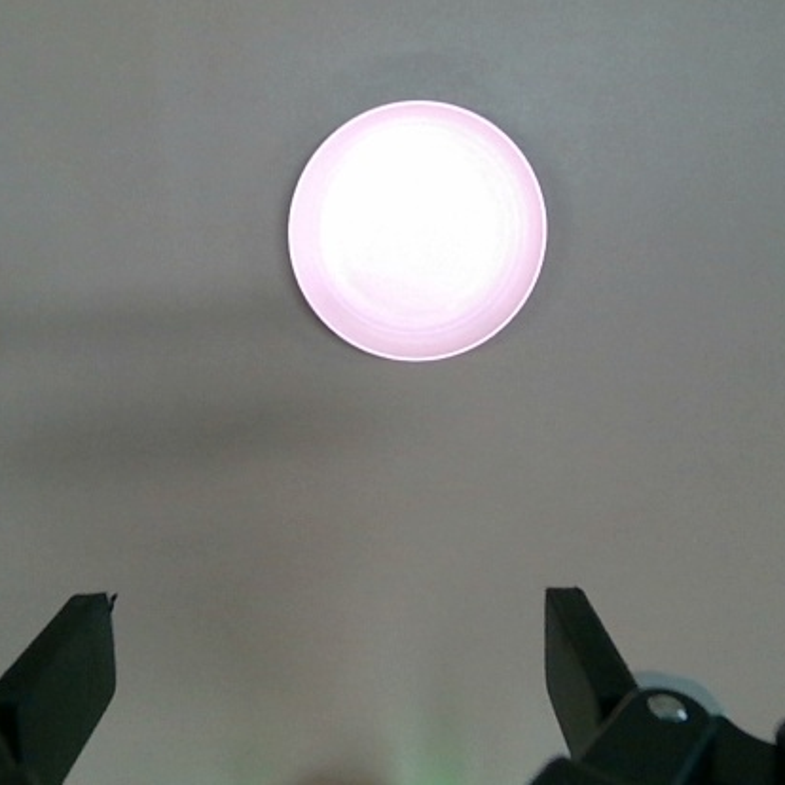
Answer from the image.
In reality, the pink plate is 8 in wide.
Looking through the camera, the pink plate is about 23 in away.
